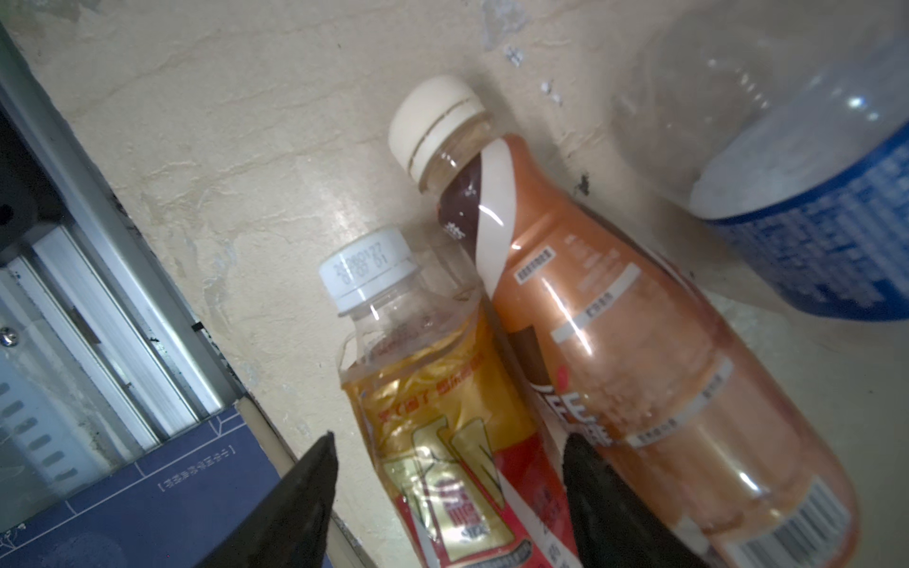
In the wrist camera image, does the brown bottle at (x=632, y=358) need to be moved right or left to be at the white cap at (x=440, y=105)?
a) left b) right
a
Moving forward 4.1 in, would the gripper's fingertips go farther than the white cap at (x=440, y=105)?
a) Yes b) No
a
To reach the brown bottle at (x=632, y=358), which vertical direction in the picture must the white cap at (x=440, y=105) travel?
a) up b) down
b
